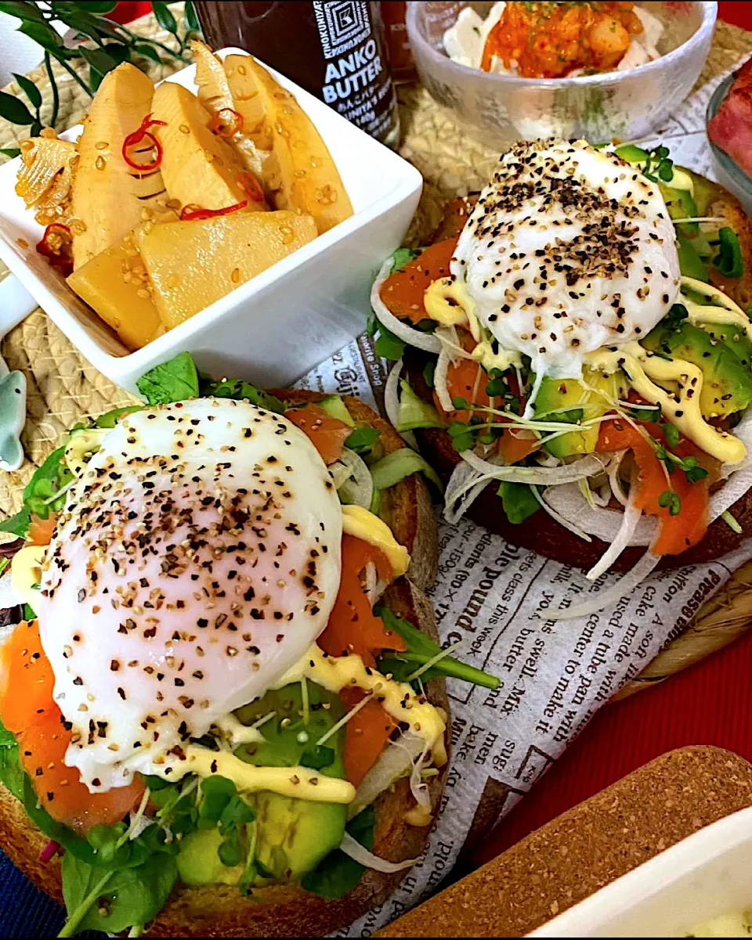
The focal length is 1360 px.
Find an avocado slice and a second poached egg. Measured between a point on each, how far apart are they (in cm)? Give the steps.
Avocado slice: pixel (290, 748), depth ≈ 27.6 cm
Second poached egg: pixel (183, 579), depth ≈ 27.6 cm
Offset in the image plane ≈ 4.0 cm
Depth offset = 27.6 − 27.6 = 0.0 cm
Straight-line distance = √(offset in the image plane² + depth offset²) = √(4.0² + 0.0²) = 4.0 cm
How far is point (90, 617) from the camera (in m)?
0.276
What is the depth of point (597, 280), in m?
0.304
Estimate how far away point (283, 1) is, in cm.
37.8
